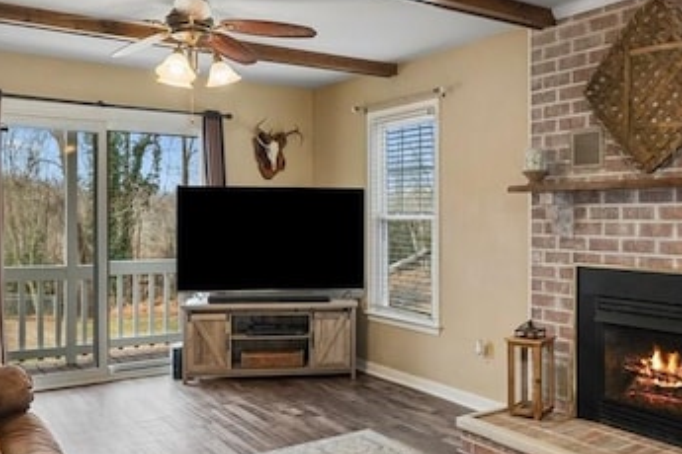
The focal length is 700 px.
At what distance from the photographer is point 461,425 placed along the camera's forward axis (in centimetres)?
371

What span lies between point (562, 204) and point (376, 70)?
2.17m

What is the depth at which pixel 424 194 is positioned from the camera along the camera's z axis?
17.4ft

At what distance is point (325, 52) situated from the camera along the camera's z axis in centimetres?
517

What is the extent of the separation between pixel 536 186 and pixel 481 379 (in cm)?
152

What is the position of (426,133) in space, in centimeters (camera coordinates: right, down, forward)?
(65, -71, 528)

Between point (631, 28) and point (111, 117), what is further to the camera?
point (111, 117)

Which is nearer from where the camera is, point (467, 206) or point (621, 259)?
point (621, 259)

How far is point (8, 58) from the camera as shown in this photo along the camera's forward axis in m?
5.36

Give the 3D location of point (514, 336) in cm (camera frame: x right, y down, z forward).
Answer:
(98, 62, 386)

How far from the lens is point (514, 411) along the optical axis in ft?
12.4

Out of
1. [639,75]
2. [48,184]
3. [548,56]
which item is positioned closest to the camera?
[639,75]

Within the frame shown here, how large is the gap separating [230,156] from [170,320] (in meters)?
1.50

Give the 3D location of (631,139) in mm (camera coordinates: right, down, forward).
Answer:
(1486, -450, 3428)

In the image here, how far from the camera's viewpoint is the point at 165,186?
6.15 m

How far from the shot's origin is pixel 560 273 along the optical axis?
3922 mm

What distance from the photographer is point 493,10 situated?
3.72 metres

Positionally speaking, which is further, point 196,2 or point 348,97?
point 348,97

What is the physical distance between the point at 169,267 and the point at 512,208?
10.3 feet

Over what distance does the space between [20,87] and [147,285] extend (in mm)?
1806

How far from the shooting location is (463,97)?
15.7 ft

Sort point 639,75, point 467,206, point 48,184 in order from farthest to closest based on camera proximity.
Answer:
point 48,184
point 467,206
point 639,75

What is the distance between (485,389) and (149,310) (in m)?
3.01
